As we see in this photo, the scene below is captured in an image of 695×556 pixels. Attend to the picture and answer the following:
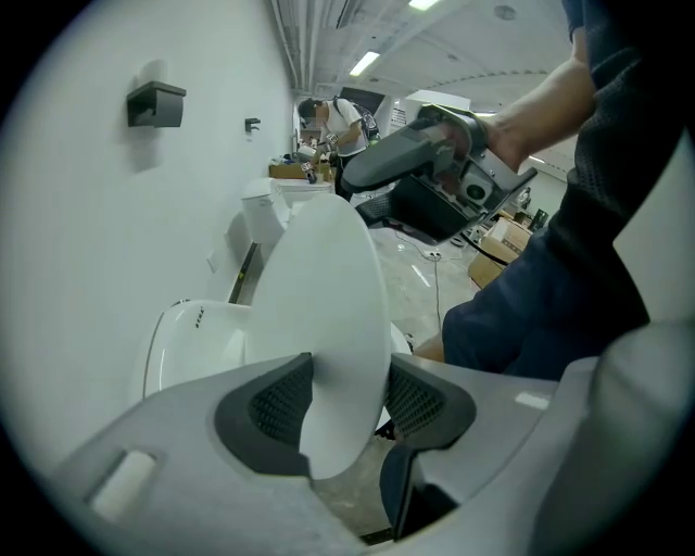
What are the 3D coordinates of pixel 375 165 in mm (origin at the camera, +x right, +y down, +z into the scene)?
(23, -85, 112)

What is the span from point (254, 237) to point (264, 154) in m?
1.44

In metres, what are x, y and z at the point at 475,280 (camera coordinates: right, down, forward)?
(1.318, 0.055, 1.421)

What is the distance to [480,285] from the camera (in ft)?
4.48

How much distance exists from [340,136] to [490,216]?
1672 mm

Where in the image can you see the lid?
[327,305]

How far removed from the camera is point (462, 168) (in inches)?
4.60

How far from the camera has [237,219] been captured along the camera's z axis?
1.04m

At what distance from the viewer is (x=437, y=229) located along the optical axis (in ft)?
0.52

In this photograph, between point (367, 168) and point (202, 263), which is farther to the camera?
point (202, 263)

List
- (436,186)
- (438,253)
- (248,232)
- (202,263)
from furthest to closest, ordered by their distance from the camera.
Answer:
(438,253), (248,232), (202,263), (436,186)

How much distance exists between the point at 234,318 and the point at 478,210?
53.7cm

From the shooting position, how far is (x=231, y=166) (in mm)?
869

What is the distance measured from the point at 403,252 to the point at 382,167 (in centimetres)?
167.5

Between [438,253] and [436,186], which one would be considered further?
[438,253]

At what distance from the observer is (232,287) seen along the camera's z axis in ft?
3.13

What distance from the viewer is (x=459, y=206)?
5.69 inches

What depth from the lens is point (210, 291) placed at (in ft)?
2.26
